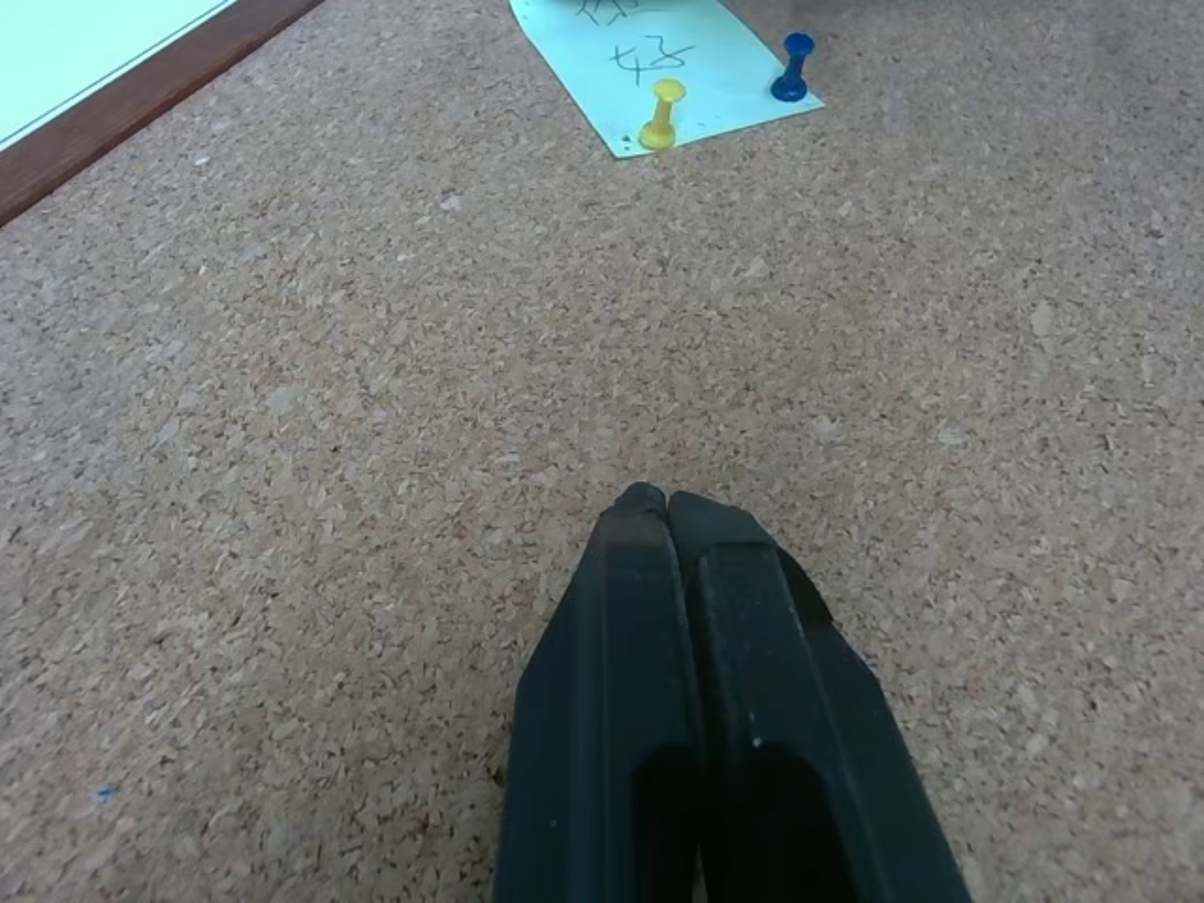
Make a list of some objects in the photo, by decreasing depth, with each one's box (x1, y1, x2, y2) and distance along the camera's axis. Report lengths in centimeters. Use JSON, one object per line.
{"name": "light blue paper note", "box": [512, 0, 822, 158], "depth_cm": 17.6}
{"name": "blue push pin", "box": [771, 32, 815, 102], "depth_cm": 16.4}
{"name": "yellow push pin", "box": [640, 79, 687, 150], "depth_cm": 15.5}

